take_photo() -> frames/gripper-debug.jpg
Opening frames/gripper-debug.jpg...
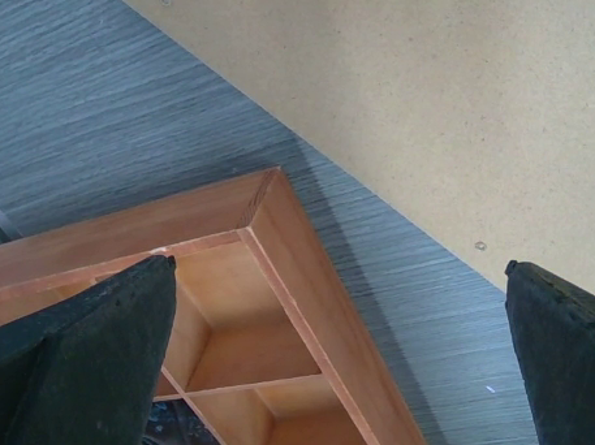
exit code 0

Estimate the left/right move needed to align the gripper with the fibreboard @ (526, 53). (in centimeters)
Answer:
Right 7.1 centimeters
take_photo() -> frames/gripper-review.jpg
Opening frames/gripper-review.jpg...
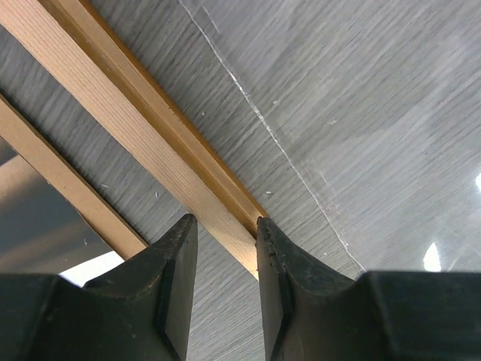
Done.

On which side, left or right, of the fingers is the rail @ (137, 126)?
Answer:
Left
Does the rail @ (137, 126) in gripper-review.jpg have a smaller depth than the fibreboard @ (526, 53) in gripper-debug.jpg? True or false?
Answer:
True
